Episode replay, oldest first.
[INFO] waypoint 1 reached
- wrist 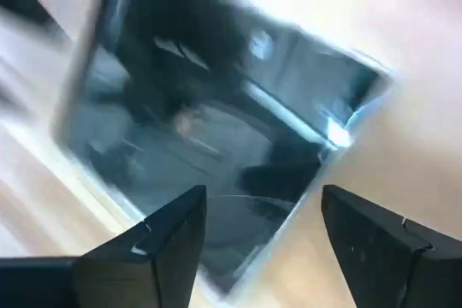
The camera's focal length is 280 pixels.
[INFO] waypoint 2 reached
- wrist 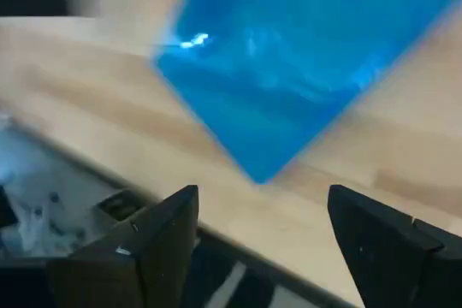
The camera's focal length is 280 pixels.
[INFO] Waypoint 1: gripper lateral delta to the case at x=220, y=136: left 22 millimeters
